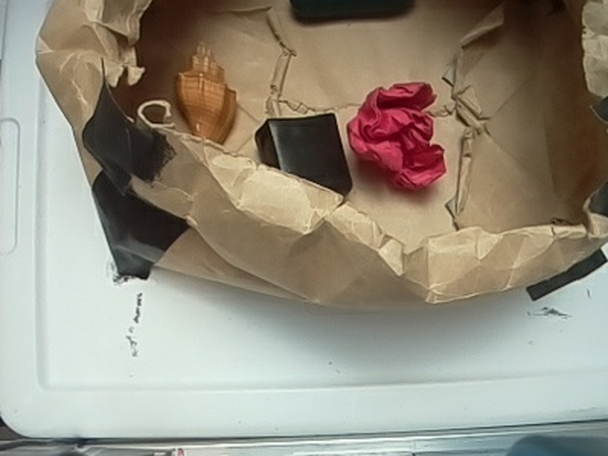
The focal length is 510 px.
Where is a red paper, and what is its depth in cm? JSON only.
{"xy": [400, 134], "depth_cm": 26.3}
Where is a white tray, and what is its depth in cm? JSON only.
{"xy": [345, 360], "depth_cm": 28.4}
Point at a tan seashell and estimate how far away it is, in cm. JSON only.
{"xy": [203, 96], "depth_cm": 27.8}
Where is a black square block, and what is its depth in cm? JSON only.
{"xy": [307, 144], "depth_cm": 27.2}
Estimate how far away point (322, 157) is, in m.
0.27
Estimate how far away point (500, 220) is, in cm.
28.9
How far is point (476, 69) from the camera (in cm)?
29.5
